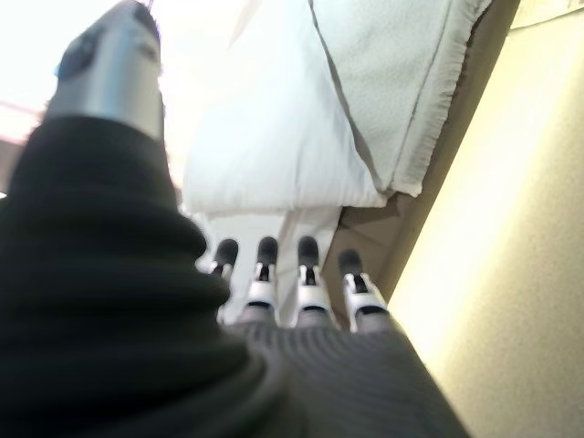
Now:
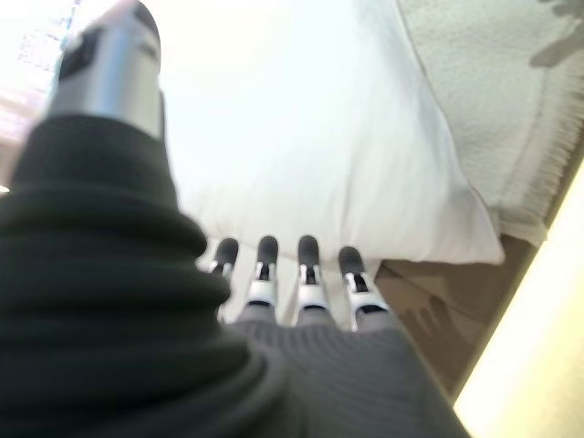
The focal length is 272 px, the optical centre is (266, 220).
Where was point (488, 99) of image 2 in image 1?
[381, 111]
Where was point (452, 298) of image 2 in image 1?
[375, 241]
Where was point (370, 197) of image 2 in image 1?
[310, 171]
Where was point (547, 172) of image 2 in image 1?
[420, 152]
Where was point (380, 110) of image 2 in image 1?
[314, 120]
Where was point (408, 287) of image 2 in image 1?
[351, 238]
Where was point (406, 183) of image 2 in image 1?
[328, 162]
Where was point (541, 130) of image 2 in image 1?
[416, 128]
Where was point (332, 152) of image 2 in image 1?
[289, 146]
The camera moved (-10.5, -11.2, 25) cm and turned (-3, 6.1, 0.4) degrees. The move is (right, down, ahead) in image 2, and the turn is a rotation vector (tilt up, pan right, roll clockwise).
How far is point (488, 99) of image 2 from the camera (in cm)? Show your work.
Same point in image 1: (381, 111)
Lens distortion: small
Without the rotation = (381, 111) rotated by (3, -6.1, -0.4) degrees = (350, 98)
Parallax in x = 350 − 488 = -138 px
Pixels from centre = 350 − 266 = 84 px
Depth = (focal length × move right − pixels from centre × move ahead) / parallax = (272 × (-10.5) − 84 × 25) / (-138) = (-2856 − 2100) / (-138) = -4956 / (-138) = 35.9 cm
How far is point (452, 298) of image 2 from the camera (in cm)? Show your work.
Same point in image 1: (375, 241)
Lens distortion: small
Without the rotation = (375, 241) rotated by (3, -6.1, -0.4) degrees = (343, 226)
Parallax in x = 343 − 452 = -109 px
Pixels from centre = 343 − 266 = 77 px
Depth = (focal length × move right − pixels from centre × move ahead) / parallax = (272 × (-10.5) − 77 × 25) / (-109) = (-2856 − 1925) / (-109) = -4781 / (-109) = 43.9 cm
